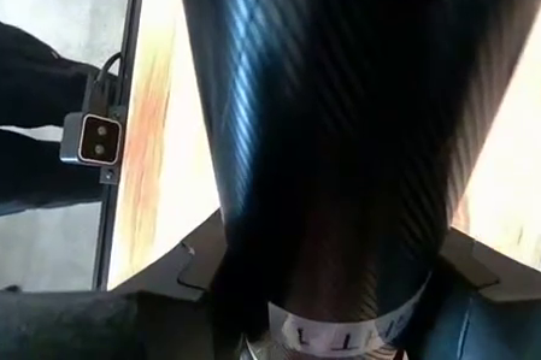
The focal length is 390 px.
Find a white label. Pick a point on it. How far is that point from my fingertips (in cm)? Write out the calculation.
Where the fingertips would meet: pixel (316, 209), depth ≈ 10.9 cm
White label: pixel (323, 340), depth ≈ 6.9 cm
Ahead = object depth - fingertip depth = 6.9 - 10.9 = -4.0 cm
Right of the fingertips ≈ -0.3 cm
Down from the fingertips ≈ 1.7 cm
Total distance = √(ahead² + right² + down²) = √((-4.0)² + (-0.3)² + 1.7²) = 4.4 cm
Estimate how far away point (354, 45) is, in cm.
4.3
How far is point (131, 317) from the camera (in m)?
0.034
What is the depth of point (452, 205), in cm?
6.1
